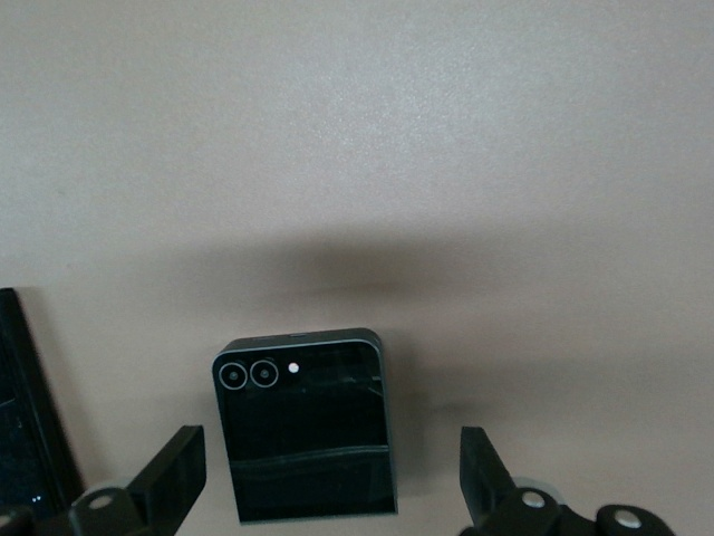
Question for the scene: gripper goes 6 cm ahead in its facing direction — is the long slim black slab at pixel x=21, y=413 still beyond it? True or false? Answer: false
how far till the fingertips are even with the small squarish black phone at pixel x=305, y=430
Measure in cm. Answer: 1.9 cm
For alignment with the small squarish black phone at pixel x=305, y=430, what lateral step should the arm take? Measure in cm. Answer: left by 1.3 cm
